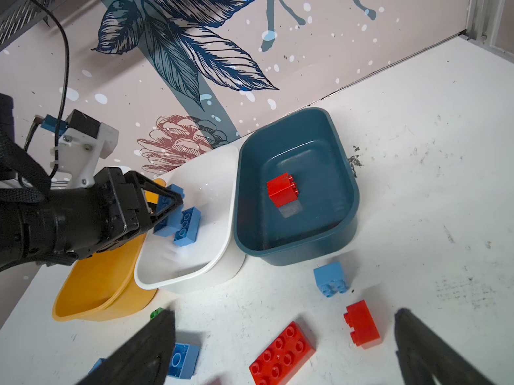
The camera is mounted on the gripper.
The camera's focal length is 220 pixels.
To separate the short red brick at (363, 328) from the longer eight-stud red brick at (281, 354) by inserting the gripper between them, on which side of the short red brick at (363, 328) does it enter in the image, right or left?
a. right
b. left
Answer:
b.
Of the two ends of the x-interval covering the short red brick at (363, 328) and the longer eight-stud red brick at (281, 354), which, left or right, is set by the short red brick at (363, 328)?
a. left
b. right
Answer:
b.
